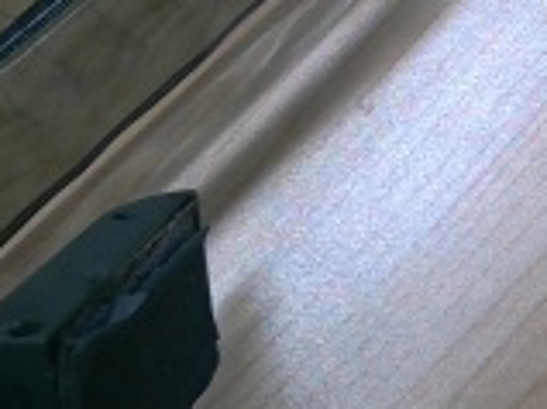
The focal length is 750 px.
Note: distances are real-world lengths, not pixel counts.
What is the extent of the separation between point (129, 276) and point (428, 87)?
6.5cm

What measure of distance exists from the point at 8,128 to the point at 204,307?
36mm

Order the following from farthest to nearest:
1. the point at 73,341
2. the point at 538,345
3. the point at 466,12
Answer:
the point at 466,12 → the point at 538,345 → the point at 73,341

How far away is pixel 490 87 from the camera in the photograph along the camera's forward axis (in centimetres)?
12.4

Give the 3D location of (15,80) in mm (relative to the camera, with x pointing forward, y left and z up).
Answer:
(105, 32, 15)

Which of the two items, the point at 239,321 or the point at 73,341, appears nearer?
the point at 73,341

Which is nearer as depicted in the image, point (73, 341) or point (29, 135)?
point (73, 341)

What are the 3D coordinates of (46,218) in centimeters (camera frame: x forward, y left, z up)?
(12.9, 3.5, -0.2)

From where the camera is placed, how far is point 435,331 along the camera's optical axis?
112 mm

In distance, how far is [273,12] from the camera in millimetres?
135

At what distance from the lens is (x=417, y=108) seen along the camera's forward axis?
0.125 m

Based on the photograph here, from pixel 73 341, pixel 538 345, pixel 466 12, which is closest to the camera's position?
pixel 73 341

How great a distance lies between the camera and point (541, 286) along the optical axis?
11.1 centimetres

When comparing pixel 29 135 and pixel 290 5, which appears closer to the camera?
pixel 29 135

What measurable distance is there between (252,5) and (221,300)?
2.02 inches

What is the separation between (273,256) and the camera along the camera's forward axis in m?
0.120

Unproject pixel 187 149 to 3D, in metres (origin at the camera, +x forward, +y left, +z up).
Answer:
(0.129, 0.013, 0.009)

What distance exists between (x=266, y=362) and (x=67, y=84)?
0.048 m

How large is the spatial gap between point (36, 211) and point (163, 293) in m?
0.048

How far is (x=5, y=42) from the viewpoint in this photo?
3.93 inches

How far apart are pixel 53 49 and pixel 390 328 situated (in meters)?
0.060

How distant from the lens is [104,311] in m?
0.078

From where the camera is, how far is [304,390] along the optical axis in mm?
113
